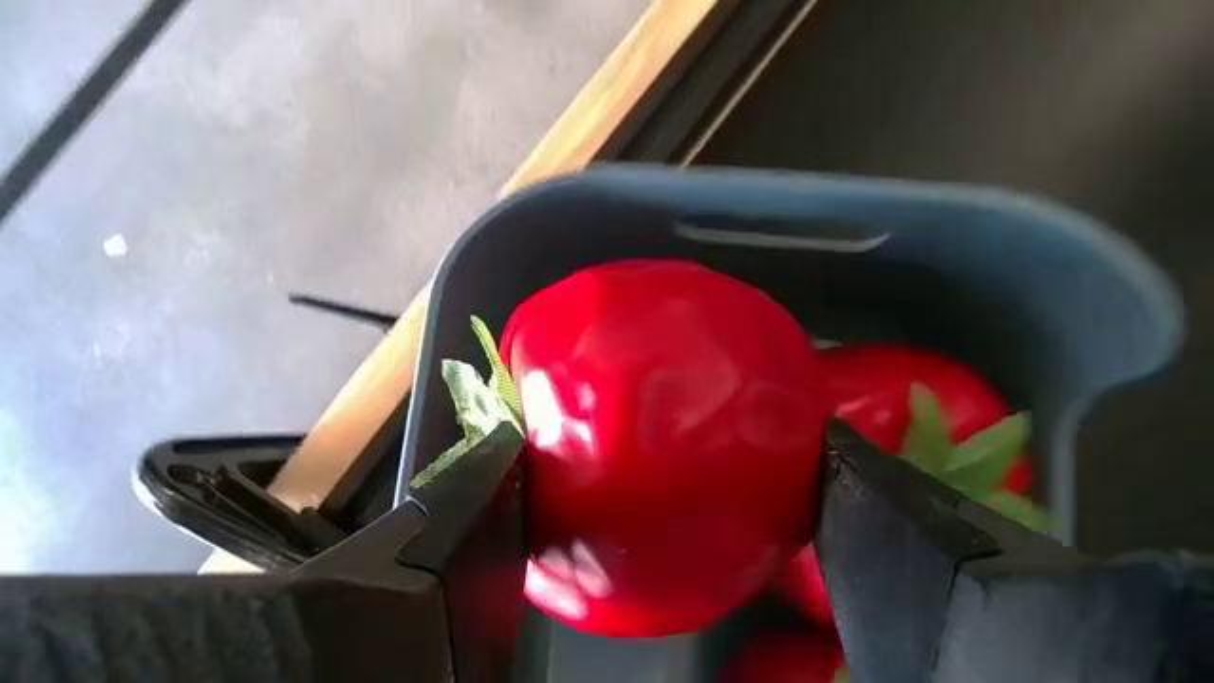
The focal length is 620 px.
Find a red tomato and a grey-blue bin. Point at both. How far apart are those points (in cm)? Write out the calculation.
Red tomato: pixel (659, 359), depth ≈ 9.0 cm
Grey-blue bin: pixel (968, 272), depth ≈ 12.9 cm
Difference in the image plane ≈ 7.1 cm
Depth difference = 12.9 − 9.0 = 3.9 cm
Distance = √(difference in the image plane² + depth difference²) = √(7.1² + 3.9²) = 8.1 cm
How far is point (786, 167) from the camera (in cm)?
20.2
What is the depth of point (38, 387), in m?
1.199
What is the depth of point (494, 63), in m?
1.156
